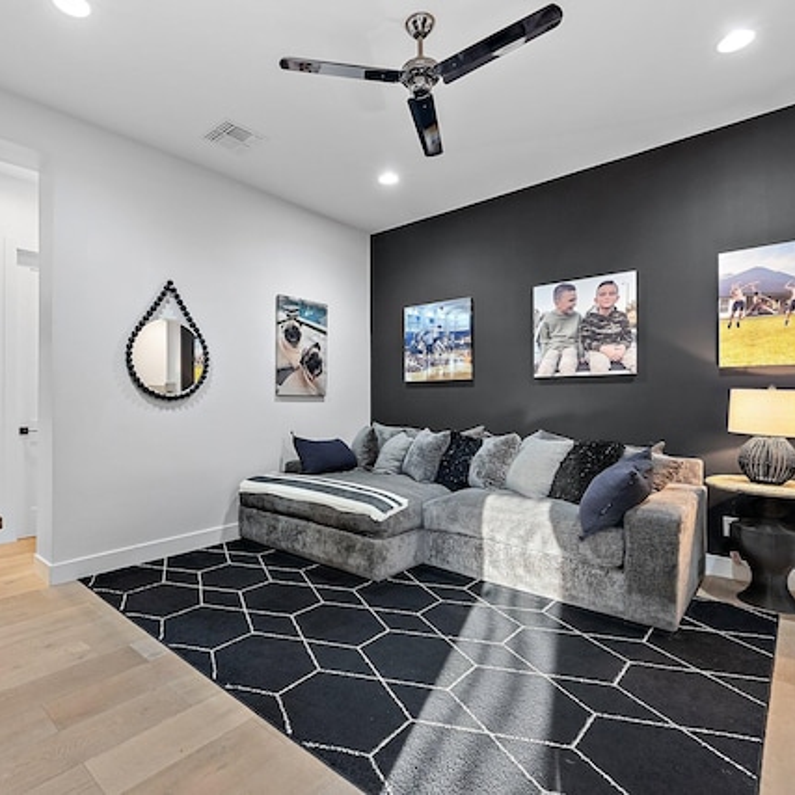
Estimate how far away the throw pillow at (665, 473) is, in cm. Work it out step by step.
Opposite edges: (657, 453), (657, 492)
Real span ≈ 23.5 cm
Span in the image = 492 − 453 = 39 px
Focal length ≈ 510 px
Distance from the camera = focal length × real span / span in the image = 510 × 23.5 / 39 = 307.3 cm
